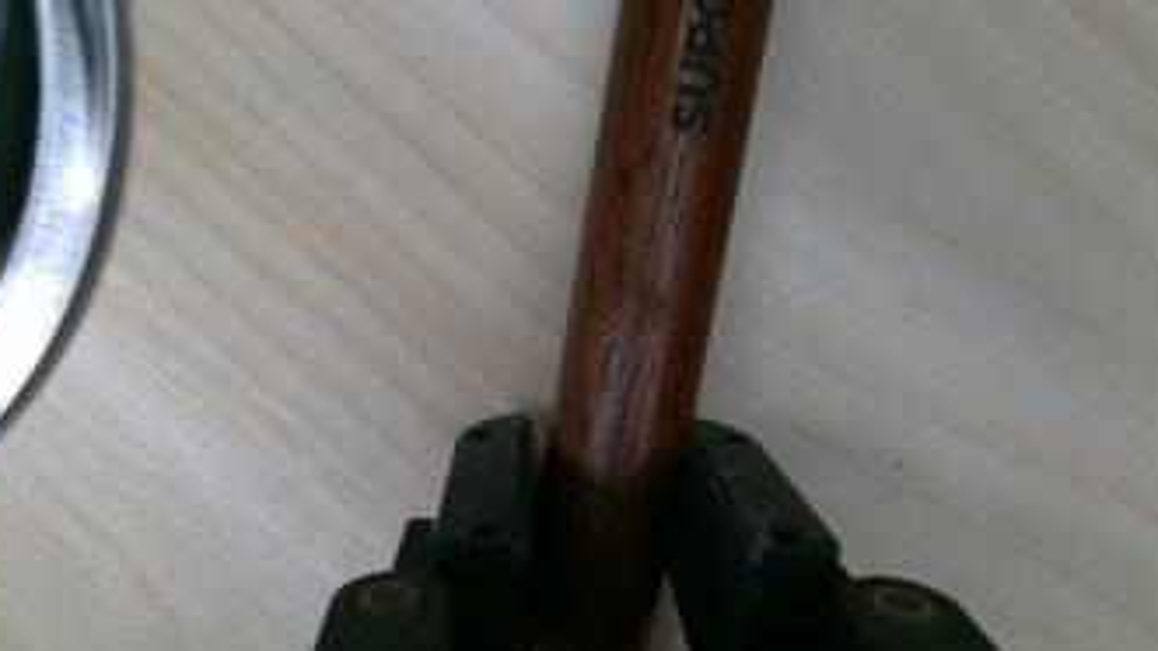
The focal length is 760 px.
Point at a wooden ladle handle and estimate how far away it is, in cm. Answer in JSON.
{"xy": [648, 334], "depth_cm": 7.8}
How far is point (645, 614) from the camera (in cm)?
8.6
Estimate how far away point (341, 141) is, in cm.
10.6
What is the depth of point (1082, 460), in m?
0.110
